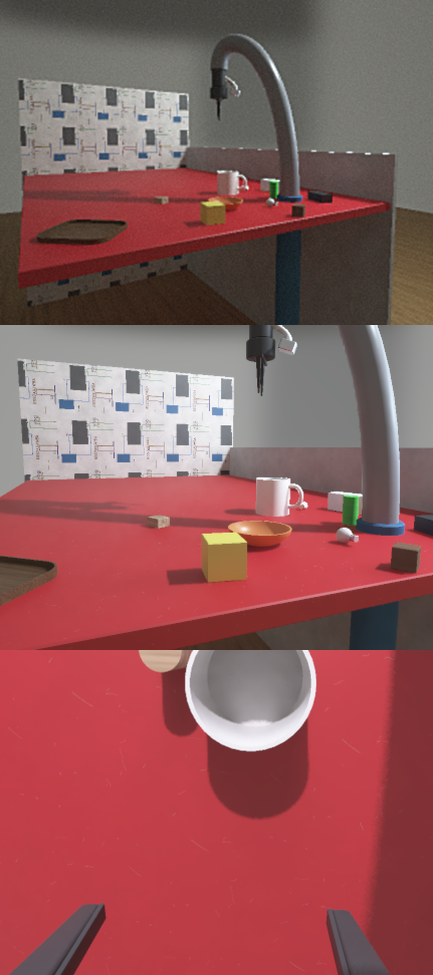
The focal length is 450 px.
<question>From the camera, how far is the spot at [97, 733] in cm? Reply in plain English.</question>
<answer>40.8 centimeters or so.</answer>
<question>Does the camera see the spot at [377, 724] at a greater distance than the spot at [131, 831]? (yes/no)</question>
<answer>No</answer>
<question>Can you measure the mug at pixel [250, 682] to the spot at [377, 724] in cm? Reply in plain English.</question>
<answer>About 11.3 centimeters, straight-line.</answer>
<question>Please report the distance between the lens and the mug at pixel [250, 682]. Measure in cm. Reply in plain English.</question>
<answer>37.3 centimeters or so.</answer>
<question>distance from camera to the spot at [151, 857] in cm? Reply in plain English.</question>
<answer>It's about 44.4 centimeters away.</answer>
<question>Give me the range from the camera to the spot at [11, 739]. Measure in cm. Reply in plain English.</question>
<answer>Around 41.9 centimeters.</answer>
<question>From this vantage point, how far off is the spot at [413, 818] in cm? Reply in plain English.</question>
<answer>40.0 centimeters, roughly.</answer>
